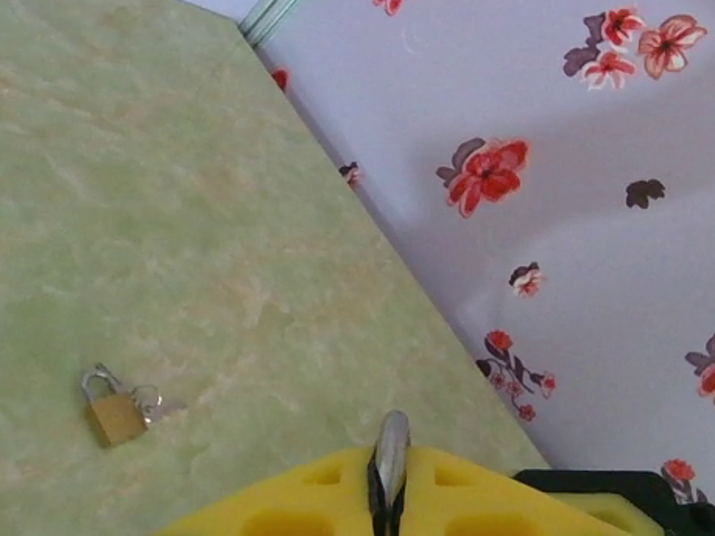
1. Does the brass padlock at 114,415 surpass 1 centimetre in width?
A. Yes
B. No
A.
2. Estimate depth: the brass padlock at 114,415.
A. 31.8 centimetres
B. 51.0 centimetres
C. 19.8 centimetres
A.
